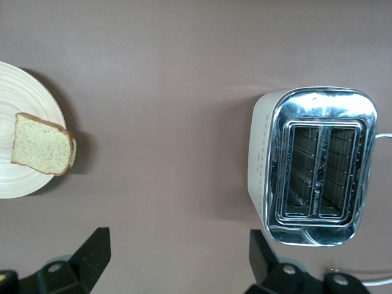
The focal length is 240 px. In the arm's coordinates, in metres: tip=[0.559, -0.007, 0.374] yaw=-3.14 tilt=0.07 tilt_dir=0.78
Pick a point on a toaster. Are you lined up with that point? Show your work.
Toaster: pixel (319, 165)
Where the gripper would land: (199, 147)
Error right in the image ~ 0.185 m
Error up in the image ~ 0.000 m
Image right, in the arm's axes = (cos(yaw), sin(yaw)) = (cos(-3.14), sin(-3.14)) = (-1.000, -0.002)
Image up, in the arm's axes = (-sin(yaw), cos(yaw)) = (0.002, -1.000)
Move = error right * image right + error up * image up = 0.185 * (-1.000, -0.002) + 0.000 * (0.002, -1.000) = (-0.185, 0.000) m
Target = tip + move = (0.559, -0.007) + (-0.185, 0.000) = (0.374, -0.007) m
Length of the move = sqrt((-0.185)**2 + 0.000**2) = 0.185 m
Lined up (within 0.02 m)? 0.185 >= 0.02, so no
